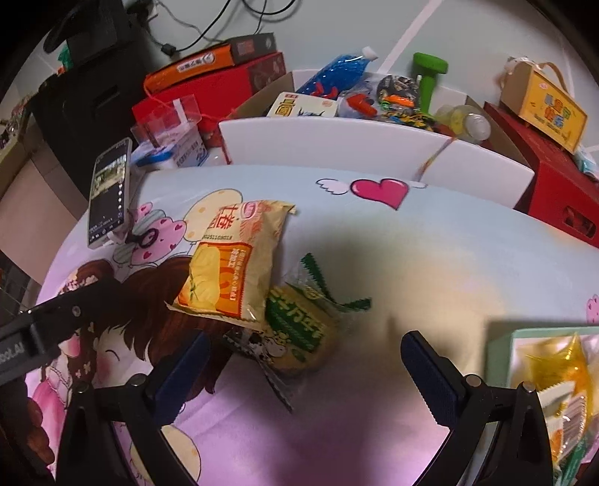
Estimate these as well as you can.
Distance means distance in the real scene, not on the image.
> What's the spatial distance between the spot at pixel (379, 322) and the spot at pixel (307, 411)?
My estimate is 7.0 centimetres.
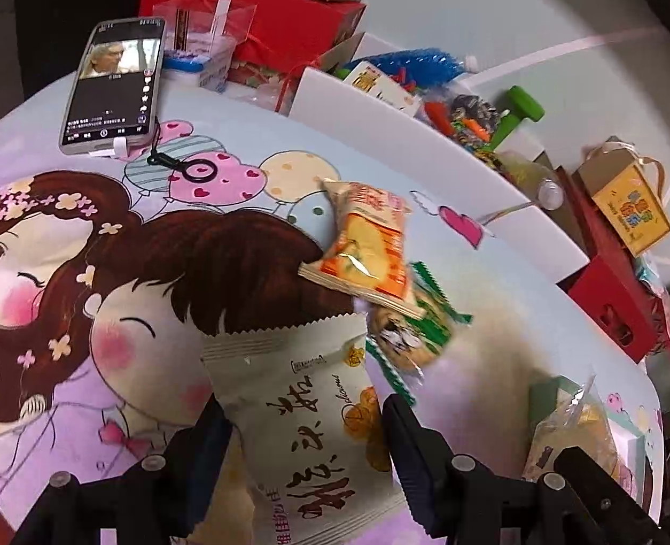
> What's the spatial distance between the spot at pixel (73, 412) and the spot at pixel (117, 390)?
My estimate is 2.7 centimetres.
